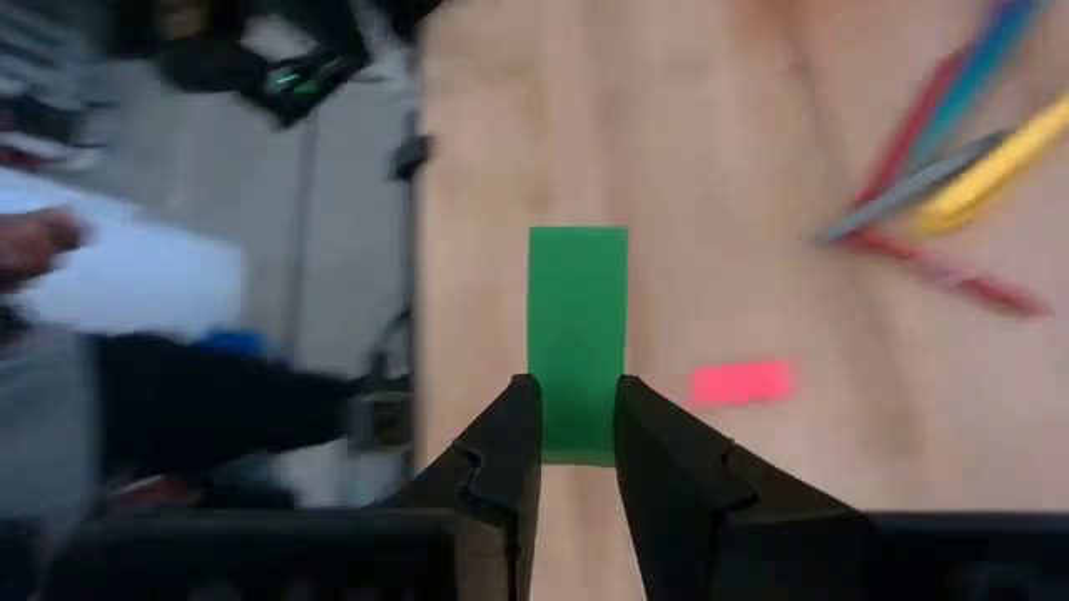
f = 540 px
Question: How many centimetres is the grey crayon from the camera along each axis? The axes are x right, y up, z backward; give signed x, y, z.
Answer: (17.8, 5.4, -24.9)

